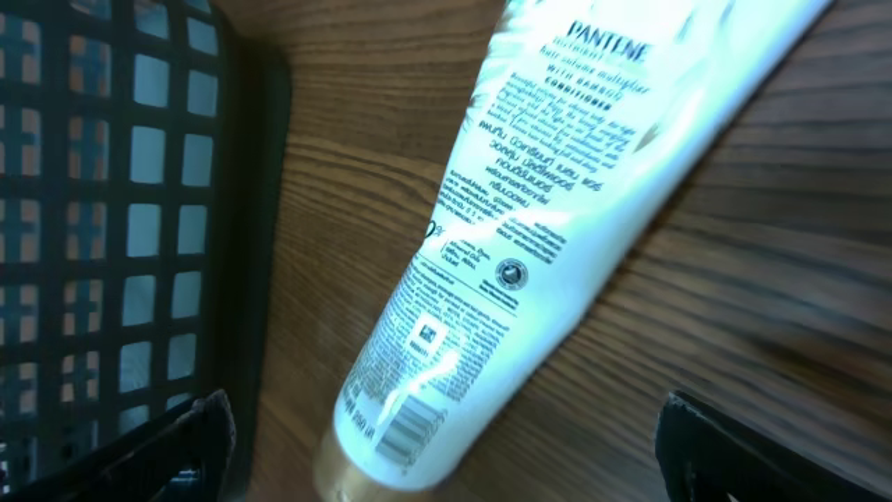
the tube ahead of fingertips along the tool axis = 0.04 m
fingertip-to-tube lateral offset = Right 0.04 m
